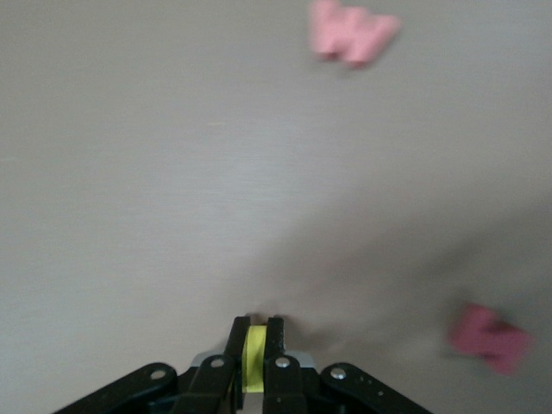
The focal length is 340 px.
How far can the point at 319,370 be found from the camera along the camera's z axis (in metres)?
0.157

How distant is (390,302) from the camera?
0.153 metres

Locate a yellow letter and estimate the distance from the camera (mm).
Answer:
(254, 357), 141 mm

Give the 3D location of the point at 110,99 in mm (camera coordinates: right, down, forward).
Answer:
(-88, -58, 174)

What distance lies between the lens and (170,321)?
0.553 feet

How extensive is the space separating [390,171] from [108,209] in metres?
0.143

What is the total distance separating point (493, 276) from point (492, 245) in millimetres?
14

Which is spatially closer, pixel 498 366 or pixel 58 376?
pixel 498 366

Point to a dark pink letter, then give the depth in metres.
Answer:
(489, 339), 0.139 metres

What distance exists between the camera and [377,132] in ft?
0.507

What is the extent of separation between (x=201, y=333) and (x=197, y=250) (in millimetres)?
41

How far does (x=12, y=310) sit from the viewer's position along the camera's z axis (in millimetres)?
182

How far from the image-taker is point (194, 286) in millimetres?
167

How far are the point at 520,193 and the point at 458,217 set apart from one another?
0.028 metres

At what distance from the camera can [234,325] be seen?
5.99 inches

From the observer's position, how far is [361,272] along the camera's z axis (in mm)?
155

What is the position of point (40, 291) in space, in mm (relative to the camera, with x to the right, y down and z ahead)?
(-130, 44, 180)

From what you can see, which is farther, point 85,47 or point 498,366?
point 85,47
